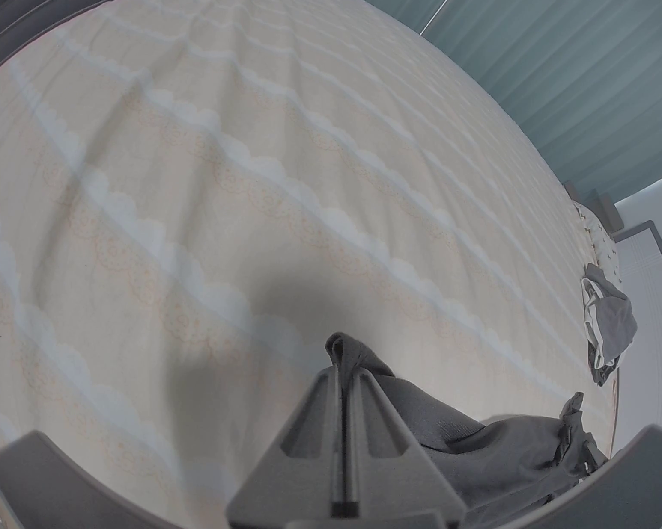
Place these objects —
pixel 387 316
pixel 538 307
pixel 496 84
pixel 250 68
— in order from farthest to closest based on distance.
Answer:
pixel 496 84
pixel 538 307
pixel 250 68
pixel 387 316

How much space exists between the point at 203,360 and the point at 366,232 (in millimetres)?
120

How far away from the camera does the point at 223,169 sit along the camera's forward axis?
0.395ft

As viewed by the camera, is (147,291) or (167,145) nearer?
(147,291)

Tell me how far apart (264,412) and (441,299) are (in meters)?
0.139

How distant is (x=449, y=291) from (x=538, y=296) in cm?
20.7

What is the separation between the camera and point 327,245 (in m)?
0.133

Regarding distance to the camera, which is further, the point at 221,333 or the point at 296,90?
the point at 296,90

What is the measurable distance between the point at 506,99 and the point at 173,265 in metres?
1.608

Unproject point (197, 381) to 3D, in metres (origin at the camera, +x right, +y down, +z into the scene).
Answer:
(-0.061, 0.053, 0.086)

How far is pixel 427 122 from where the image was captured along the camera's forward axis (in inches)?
9.70

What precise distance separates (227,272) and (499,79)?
1.564m

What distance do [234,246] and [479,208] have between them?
0.260m

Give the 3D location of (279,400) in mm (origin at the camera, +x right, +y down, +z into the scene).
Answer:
(-25, 66, 97)

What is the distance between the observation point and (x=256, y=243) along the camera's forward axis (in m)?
0.117

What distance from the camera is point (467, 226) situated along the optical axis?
0.660 feet

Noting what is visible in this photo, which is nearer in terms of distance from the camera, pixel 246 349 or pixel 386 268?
pixel 246 349

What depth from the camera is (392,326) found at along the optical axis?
0.133 metres

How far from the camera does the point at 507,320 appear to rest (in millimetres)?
185

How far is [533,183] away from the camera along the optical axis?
1.342ft

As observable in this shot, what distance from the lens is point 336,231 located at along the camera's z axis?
0.138 metres

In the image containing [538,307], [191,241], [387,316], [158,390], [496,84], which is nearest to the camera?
[158,390]

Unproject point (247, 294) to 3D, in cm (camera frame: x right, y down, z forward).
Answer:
(-4.2, 1.5, 10.7)
